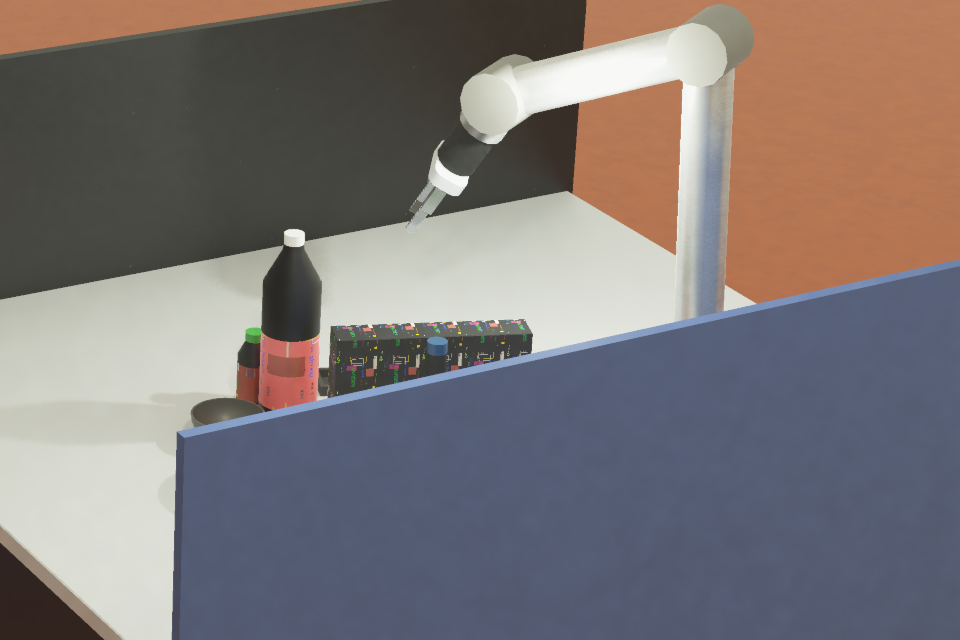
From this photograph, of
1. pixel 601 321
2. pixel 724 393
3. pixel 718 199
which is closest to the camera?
pixel 724 393

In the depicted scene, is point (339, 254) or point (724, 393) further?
point (339, 254)

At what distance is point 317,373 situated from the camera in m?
5.191

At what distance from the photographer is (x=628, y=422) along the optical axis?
4735mm

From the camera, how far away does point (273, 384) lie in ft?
16.949

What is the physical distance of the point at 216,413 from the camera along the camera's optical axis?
5.199 meters

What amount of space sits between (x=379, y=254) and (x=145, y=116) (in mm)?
493

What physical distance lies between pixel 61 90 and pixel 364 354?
778mm

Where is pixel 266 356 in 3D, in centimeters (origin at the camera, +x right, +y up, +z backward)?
(-31.7, -5.4, -515.8)

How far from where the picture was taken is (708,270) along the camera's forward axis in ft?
16.996

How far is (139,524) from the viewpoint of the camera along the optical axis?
4.906 metres

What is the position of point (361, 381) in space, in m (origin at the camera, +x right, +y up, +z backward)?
(-0.174, -0.090, -5.097)

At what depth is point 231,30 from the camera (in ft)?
18.539

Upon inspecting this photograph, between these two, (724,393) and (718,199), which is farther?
(718,199)

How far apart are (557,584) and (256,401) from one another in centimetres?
70.2

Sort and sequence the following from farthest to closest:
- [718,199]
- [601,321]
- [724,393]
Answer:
1. [601,321]
2. [718,199]
3. [724,393]

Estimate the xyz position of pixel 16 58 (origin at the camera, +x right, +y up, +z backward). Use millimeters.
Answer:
(-727, 410, -5446)

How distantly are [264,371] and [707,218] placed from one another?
697 mm

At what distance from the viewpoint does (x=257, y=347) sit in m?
5.234

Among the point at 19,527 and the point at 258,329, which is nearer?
the point at 19,527

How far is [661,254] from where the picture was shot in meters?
5.930

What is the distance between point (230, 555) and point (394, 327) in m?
0.767

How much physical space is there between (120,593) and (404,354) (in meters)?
0.623
